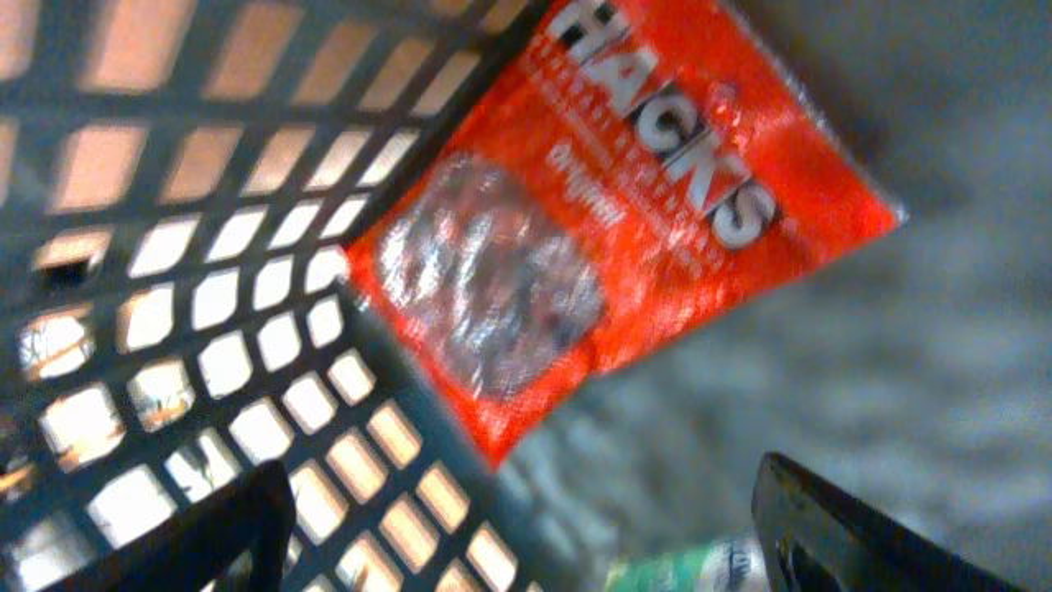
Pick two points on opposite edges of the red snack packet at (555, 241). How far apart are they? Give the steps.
Physical size ≈ 15.6 cm
Endpoints: (413, 349), (780, 72)
Apparent size = sqrt((780 - 413)^2 + (349 - 72)^2) = 460 px
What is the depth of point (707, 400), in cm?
19.8
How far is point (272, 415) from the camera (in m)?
0.21
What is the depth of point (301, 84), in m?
0.14
